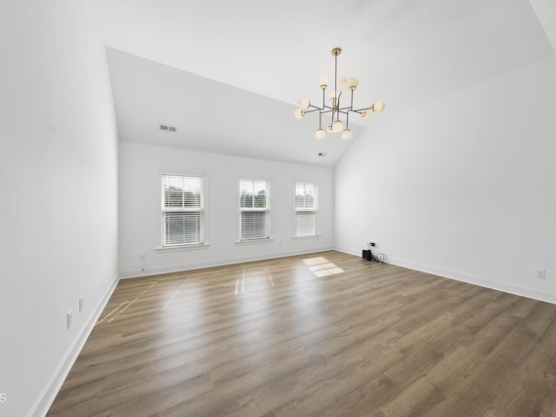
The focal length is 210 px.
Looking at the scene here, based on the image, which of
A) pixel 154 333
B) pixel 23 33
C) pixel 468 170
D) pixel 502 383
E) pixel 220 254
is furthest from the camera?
pixel 220 254

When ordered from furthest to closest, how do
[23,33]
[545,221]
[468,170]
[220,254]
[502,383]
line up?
[220,254], [468,170], [545,221], [502,383], [23,33]

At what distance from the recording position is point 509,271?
10.1 ft

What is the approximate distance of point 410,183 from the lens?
433 centimetres

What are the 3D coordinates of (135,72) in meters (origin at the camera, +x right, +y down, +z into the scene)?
(-1.93, -1.85, 2.99)

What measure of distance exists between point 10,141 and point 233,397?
1935 millimetres

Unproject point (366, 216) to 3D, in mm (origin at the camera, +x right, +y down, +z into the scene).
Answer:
(2275, 197, 5284)

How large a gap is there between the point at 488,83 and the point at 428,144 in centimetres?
114

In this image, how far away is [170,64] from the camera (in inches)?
116

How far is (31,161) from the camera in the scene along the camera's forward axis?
1282mm

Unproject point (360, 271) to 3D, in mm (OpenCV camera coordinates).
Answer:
(1664, 1252, 4189)

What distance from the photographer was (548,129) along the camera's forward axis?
8.92 ft

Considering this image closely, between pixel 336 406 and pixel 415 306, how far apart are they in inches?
77.1

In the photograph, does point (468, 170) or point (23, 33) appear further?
point (468, 170)

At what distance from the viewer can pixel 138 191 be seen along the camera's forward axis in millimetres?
4046

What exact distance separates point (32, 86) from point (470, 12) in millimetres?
3711

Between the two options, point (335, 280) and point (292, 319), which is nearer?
point (292, 319)

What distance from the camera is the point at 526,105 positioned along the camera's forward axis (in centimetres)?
289

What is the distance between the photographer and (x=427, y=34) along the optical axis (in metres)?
2.36

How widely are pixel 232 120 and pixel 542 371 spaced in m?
4.77

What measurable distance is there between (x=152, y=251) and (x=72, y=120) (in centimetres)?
286

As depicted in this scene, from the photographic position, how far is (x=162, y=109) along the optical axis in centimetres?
354

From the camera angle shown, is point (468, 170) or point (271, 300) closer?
point (271, 300)
